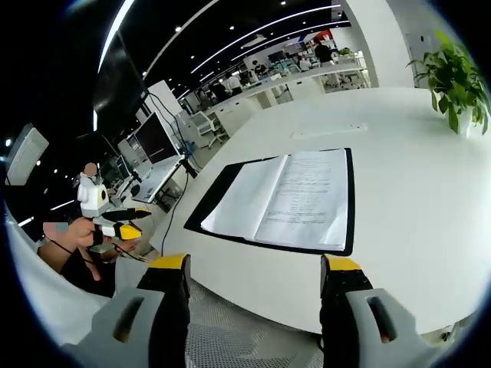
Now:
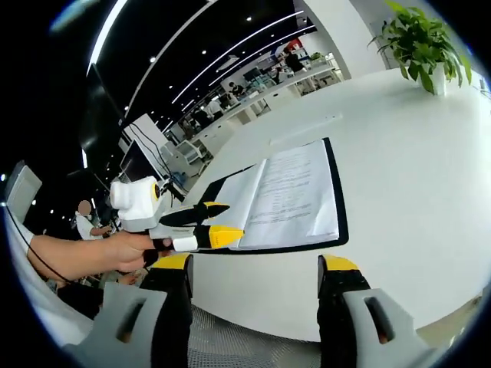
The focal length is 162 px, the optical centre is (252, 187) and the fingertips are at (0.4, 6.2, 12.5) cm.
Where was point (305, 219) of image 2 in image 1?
[319, 227]
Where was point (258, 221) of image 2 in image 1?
[275, 219]
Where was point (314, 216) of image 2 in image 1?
[327, 226]
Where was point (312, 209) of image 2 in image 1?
[327, 219]
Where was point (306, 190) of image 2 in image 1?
[324, 198]
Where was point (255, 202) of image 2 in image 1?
[273, 198]
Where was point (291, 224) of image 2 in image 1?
[306, 228]
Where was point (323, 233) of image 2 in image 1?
[332, 243]
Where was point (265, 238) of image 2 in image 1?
[281, 237]
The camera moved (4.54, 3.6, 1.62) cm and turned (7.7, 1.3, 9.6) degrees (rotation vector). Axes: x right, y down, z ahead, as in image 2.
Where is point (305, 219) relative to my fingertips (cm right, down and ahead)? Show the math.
Match in image 1: (319, 227)
Lens distortion: too large to triangulate
Depth ≈ 25.3 cm
Right of the camera ≈ 8.7 cm
Down from the camera ≈ 5.2 cm
Offset = (right, down, depth) - fingertips = (8.7, 5.2, 25.3) - (0.4, 6.2, 12.5) = (8.3, -1.0, 12.8) cm
Between the fingers? no
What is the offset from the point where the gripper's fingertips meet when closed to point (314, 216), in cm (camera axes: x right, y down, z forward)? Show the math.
Match in image 1: (327, 226)
Lens distortion: small
Corrected for the turn = (327, 226) rotated by (-7.7, -1.3, -9.6) degrees = (333, 236)
Shift in y = 236 - 216 = 20 px
Pixels from centre = 236 - 187 = 49 px
Depth = (focal length · move down - pixels from centre · move ahead) / shift = (162 · 3.6 - 49 · 1.62) / 20 = (583.2 - 79.38) / 20 = 503.82 / 20 = 25.2 cm
Right of the camera ≈ 10.3 cm
Down from the camera ≈ 4.8 cm
Offset = (right, down, depth) - fingertips = (10.3, 4.8, 25.2) - (0.4, 6.2, 12.5) = (9.9, -1.4, 12.7) cm
Between the fingers? no
